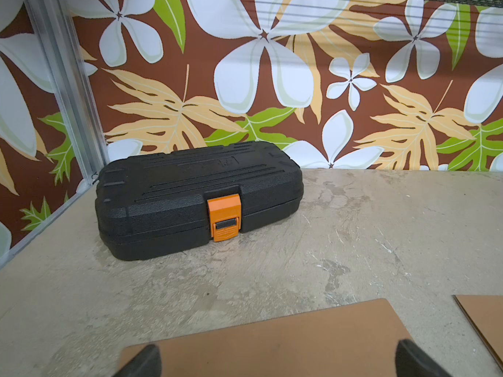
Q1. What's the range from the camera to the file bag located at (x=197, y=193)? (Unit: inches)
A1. 10.6 in

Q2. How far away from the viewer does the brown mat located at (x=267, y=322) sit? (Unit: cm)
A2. 22.1 cm

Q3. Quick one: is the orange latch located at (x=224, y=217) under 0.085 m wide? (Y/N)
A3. Y

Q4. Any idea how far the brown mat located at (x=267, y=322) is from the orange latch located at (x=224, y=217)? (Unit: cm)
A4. 11.3 cm

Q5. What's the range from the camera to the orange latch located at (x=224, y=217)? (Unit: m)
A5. 0.280 m

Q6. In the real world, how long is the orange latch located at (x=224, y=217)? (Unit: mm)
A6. 52 mm

